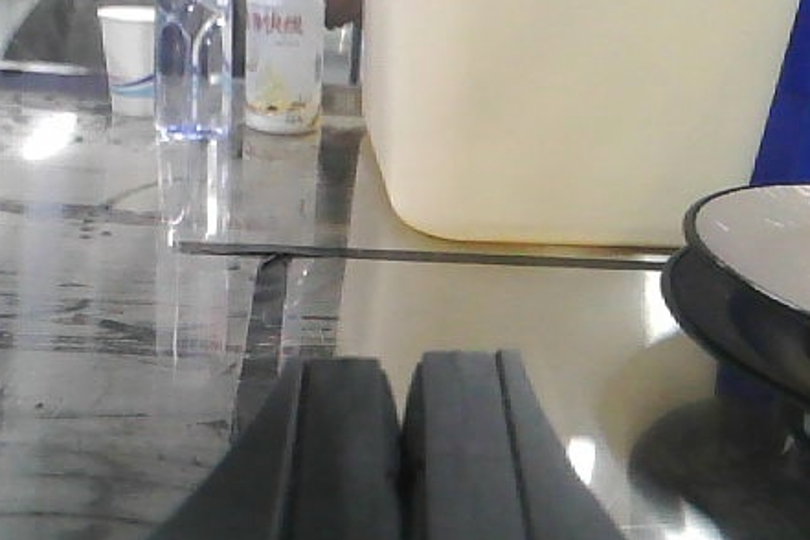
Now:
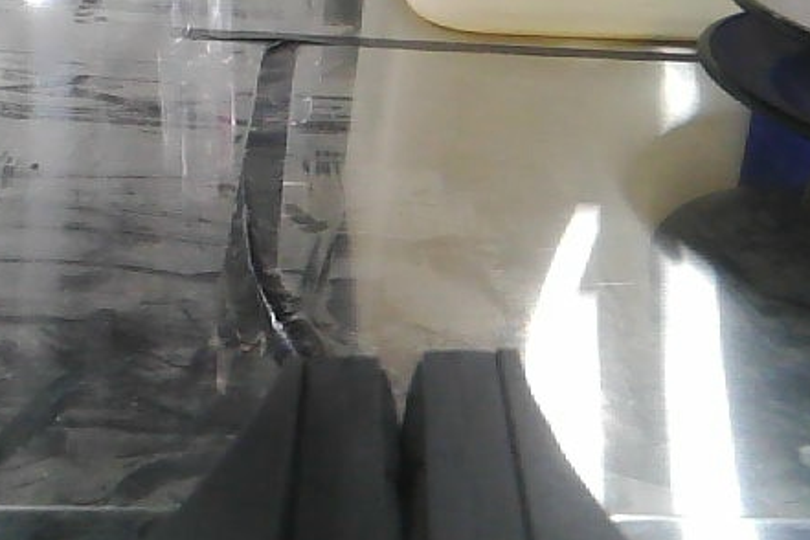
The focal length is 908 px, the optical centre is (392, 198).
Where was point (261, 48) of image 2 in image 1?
[256, 263]
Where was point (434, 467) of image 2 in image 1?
on the gripper
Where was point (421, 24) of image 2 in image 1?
[407, 232]
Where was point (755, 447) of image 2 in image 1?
out of view
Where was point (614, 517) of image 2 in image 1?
out of view
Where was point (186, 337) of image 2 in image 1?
out of view
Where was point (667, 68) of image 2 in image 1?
[639, 279]
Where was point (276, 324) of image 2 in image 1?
out of view
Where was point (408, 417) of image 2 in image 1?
on the gripper
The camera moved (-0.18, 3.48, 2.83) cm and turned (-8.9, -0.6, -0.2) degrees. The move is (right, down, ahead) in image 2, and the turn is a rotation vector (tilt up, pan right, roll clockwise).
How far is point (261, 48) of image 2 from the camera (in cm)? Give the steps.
Match in image 1: (256, 263)
Lens distortion: small
With the camera's turn undone = (256, 263) rotated by (8.9, 0.6, 0.2) degrees = (266, 121)
Shift in y = 121 - 48 = 73 px
Pixels from centre = 121 - 198 = -77 px
Depth = (focal length * move down - pixels from centre * move ahead) / shift = (908 * 3.48 - (-77) * 2.83) / 73 = (3159.84 - (-217.91)) / 73 = 3377.75 / 73 = 46.3 cm
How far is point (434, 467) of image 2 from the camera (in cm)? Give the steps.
Match in image 1: it moves with the camera, so can't triangulate
Depth by eye ≈ 8.4 cm
